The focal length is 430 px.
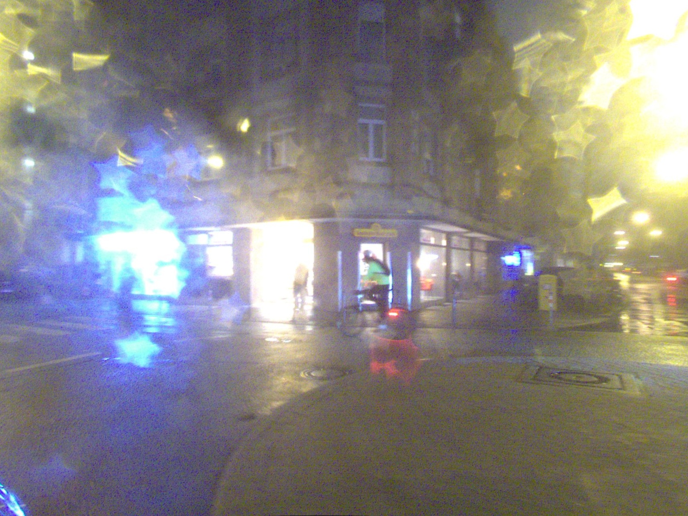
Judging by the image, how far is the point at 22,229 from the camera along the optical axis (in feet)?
87.9

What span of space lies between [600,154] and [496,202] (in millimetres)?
11837

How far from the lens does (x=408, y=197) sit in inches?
594

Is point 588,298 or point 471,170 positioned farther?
point 471,170

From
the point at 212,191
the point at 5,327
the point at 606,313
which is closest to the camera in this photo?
the point at 5,327

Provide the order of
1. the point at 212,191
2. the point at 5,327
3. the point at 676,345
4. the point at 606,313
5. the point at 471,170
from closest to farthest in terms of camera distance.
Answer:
the point at 676,345 < the point at 5,327 < the point at 606,313 < the point at 212,191 < the point at 471,170

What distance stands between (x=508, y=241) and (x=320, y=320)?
17.9 meters

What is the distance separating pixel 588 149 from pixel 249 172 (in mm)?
12541

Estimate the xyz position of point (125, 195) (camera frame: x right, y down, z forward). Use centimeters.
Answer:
(-1069, -294, 2046)

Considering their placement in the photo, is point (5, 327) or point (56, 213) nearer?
point (5, 327)

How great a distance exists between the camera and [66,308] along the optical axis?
16.7 m

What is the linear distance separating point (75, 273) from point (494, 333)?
2264 centimetres

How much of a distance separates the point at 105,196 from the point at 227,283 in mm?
10112

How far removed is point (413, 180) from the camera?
50.3 feet

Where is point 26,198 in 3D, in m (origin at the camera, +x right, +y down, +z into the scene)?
(-20.34, -3.74, 26.42)

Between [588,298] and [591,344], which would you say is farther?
[588,298]

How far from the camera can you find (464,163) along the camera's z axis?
21.8 meters

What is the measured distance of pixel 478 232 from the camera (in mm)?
19820

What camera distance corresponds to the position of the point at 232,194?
1682cm

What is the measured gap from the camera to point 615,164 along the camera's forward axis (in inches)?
643

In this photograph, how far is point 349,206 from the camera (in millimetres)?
14569

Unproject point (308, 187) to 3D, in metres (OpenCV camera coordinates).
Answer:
(-1.24, -2.38, 14.91)

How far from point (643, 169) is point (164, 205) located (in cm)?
2001
